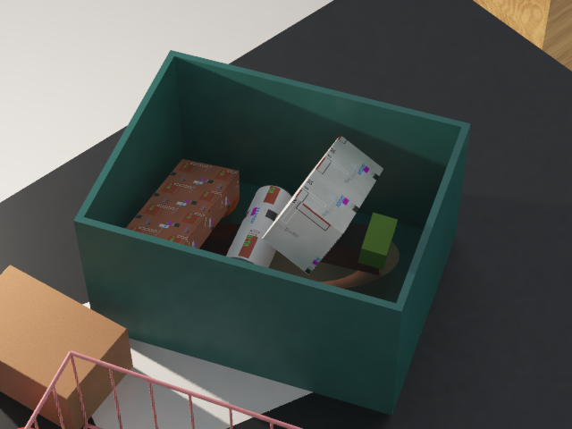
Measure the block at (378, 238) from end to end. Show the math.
True size ≈ 6.4 cm
Edges: (370, 265), (385, 216)
Size in the image = √((385 - 370)² + (265 - 216)²) = 51 px
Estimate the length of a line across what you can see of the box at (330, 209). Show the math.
True size ≈ 7.0 cm
Edges: (300, 187), (348, 223)
Size in the image = √((348 - 300)² + (223 - 187)²) = 60 px
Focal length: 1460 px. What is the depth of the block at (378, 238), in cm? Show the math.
Distance from the camera = focal length · true size / size in the image = 1460 · 6.4 / 51 = 183.2 cm
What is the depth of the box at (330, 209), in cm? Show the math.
Distance from the camera = focal length · true size / size in the image = 1460 · 7.0 / 60 = 170.3 cm
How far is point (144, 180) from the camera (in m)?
1.897
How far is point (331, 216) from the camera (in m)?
1.688
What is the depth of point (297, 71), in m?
2.172
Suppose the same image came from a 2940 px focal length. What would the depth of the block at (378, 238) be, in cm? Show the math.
Distance from the camera = focal length · true size / size in the image = 2940 · 6.4 / 51 = 368.9 cm
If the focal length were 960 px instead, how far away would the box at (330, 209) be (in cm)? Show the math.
Distance from the camera = focal length · true size / size in the image = 960 · 7.0 / 60 = 112.0 cm
